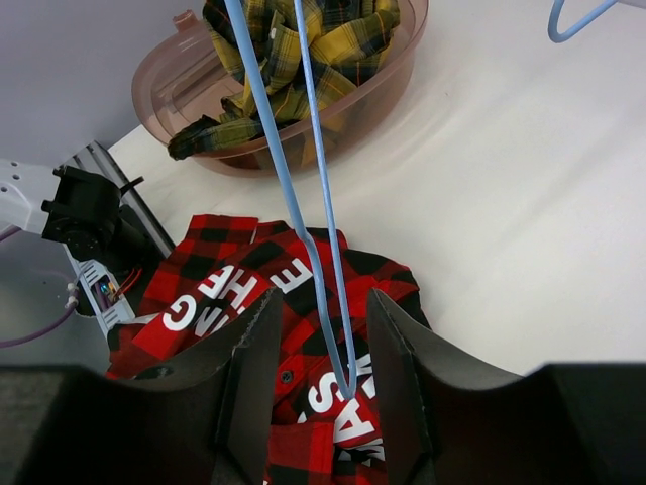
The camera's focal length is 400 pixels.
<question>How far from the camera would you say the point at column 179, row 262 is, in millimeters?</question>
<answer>523</answer>
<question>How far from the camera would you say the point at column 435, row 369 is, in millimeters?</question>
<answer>78</answer>
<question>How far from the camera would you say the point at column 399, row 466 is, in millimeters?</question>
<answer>92</answer>
